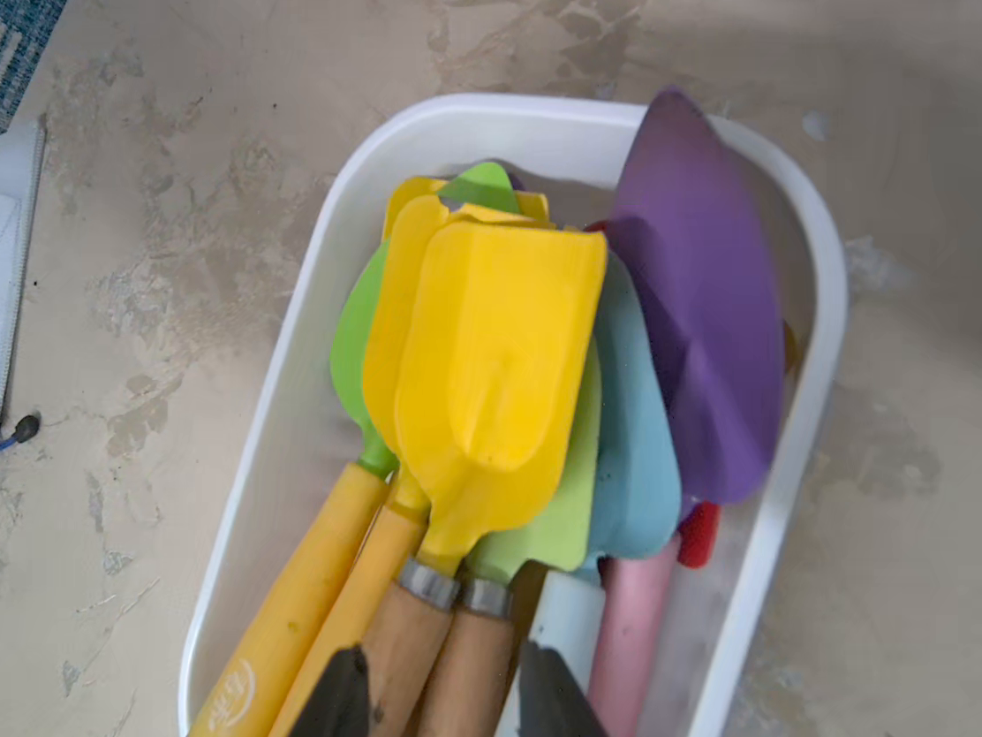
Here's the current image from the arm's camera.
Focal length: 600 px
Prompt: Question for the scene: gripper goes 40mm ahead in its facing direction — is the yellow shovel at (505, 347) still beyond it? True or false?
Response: true

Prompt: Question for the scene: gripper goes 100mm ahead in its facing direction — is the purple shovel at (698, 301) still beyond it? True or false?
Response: false

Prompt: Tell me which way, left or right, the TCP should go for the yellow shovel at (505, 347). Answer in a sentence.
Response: The yellow shovel at (505, 347) lies to the gripper's right.

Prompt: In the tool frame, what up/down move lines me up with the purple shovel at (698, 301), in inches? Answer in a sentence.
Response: For the arm to point straight at the purple shovel at (698, 301), its up/down shift in the gripper's own frame is 1.1in up.

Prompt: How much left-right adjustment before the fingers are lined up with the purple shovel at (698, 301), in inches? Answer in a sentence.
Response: The lateral shift required before the jaws line up with the purple shovel at (698, 301) is 2.6in right.

